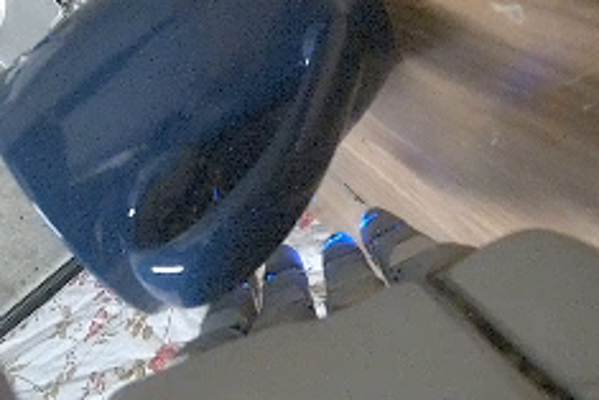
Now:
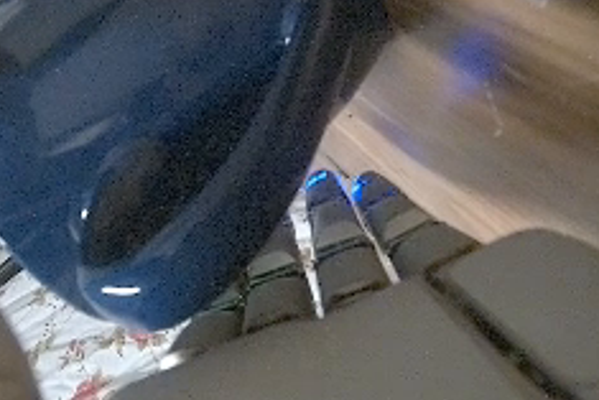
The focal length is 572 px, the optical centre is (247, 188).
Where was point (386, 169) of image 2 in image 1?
[394, 187]
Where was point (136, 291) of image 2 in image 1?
[180, 270]
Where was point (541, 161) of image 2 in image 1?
[532, 164]
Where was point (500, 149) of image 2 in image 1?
[497, 156]
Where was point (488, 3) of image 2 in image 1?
[476, 24]
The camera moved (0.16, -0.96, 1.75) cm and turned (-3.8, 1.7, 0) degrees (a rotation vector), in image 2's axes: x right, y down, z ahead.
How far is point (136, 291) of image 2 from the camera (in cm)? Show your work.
In image 1: (180, 270)
Lens distortion: small, but non-square pixels can throw off triangulation
Depth ≈ 10.7 cm
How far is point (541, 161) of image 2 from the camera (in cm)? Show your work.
In image 1: (532, 164)
Lens distortion: small
Without the rotation = (532, 164) rotated by (3.8, -1.7, 0) degrees = (512, 126)
Shift in y = 126 - 161 = -35 px
Pixels from centre = 126 - 188 = -62 px
Depth = (focal length × move down - pixels from centre × move ahead) / shift = (572 × (-0.96) - (-62) × 1.75) / (-35) = (-549.12 - (-108.5)) / (-35) = -440.62 / (-35) = 12.6 cm
